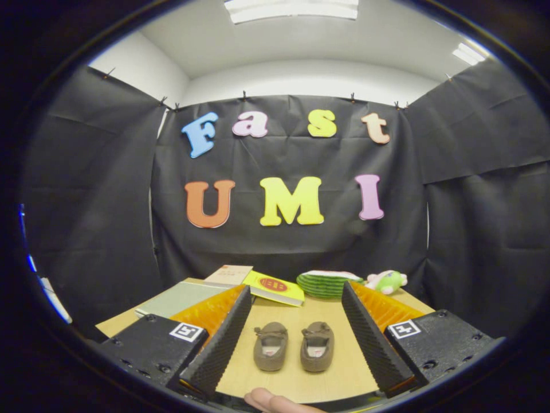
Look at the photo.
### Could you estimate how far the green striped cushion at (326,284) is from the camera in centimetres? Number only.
67.2

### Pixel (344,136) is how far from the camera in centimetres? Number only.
108.6

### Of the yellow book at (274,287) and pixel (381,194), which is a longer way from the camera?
pixel (381,194)

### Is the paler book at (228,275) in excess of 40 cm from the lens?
yes

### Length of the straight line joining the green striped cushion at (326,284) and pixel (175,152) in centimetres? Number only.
138.1

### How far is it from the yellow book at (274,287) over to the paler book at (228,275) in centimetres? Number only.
22.7

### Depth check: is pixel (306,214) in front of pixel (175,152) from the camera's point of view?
yes

